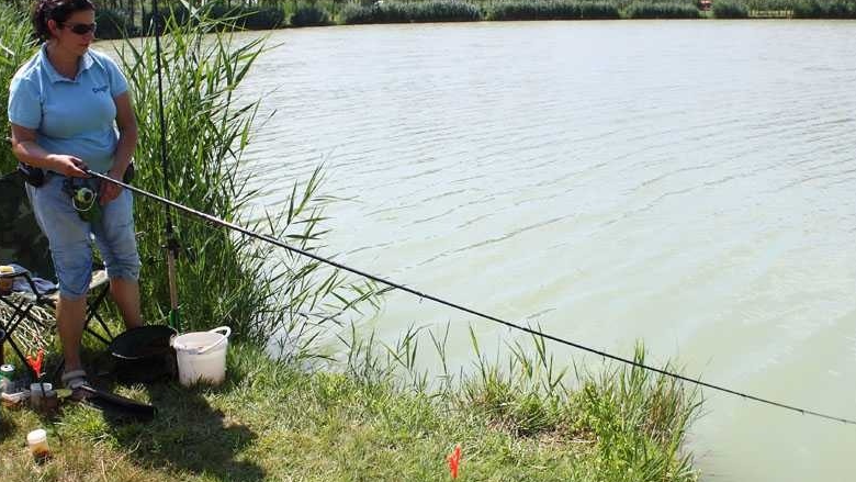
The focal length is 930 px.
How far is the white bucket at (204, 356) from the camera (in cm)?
410.2
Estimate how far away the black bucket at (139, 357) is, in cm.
415.6
